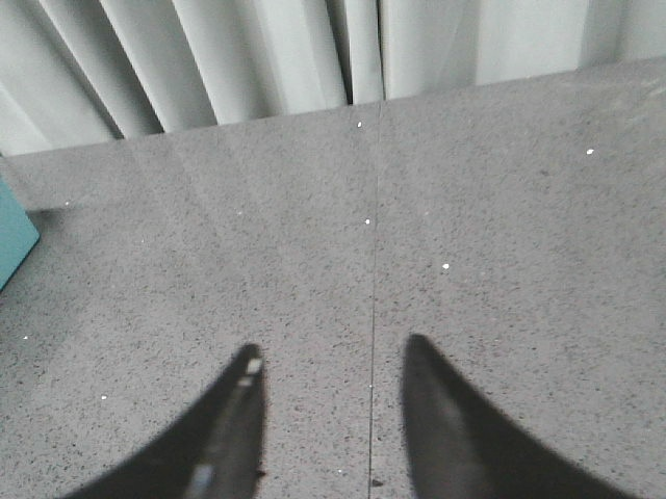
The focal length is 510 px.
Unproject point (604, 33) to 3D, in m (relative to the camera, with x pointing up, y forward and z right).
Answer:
(0.242, 0.615, 0.326)

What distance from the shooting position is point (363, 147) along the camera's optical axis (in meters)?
0.61

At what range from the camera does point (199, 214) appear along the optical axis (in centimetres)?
58.8

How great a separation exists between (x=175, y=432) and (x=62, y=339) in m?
0.48

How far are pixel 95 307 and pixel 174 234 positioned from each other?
11.1 cm

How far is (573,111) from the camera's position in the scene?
1.876 ft

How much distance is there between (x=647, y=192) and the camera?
0.47 metres

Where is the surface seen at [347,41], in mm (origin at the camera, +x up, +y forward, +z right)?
(244, 638, 21)

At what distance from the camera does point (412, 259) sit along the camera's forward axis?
1.536 ft

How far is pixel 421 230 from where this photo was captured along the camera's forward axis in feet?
1.61

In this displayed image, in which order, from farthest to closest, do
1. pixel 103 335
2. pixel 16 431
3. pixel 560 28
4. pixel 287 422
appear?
pixel 560 28 > pixel 103 335 > pixel 16 431 > pixel 287 422

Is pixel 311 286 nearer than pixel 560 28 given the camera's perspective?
Yes

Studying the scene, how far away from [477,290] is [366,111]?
32.5 cm

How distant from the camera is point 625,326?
0.38 m

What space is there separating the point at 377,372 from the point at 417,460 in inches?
12.39

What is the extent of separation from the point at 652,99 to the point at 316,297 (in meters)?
0.43

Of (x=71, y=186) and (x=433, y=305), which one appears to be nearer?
(x=433, y=305)

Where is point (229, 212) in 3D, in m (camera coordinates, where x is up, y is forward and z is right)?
(0.028, 0.577, -0.113)

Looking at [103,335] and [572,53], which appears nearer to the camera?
[103,335]

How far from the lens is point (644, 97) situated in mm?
563

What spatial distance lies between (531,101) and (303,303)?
0.37 metres

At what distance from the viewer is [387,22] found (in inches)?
23.87

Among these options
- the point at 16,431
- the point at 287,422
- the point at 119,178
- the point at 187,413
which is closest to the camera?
the point at 187,413
